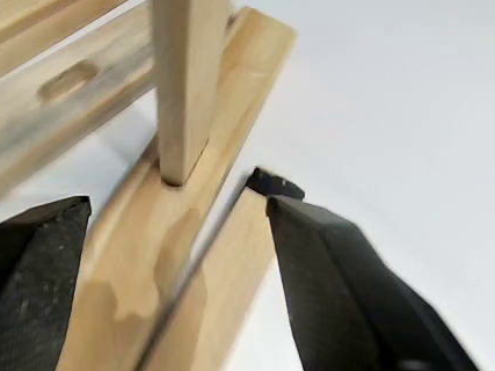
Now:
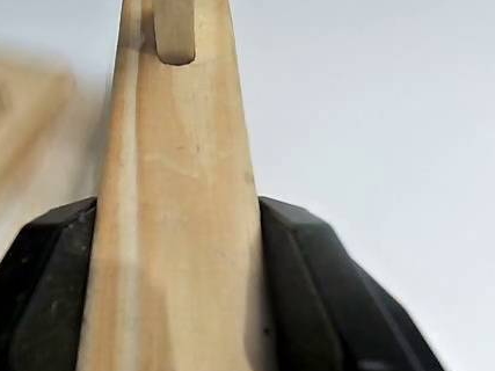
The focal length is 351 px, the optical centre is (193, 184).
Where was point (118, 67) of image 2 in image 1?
moved
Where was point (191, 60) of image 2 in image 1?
moved
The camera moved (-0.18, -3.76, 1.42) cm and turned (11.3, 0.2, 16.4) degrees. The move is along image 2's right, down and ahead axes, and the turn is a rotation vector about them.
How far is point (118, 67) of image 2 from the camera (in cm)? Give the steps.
Match in image 1: it moved, so can't triangulate
Depth by eye ≈ 10.9 cm
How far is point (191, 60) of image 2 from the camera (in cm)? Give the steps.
Match in image 1: it moved, so can't triangulate
Depth by eye ≈ 11.0 cm
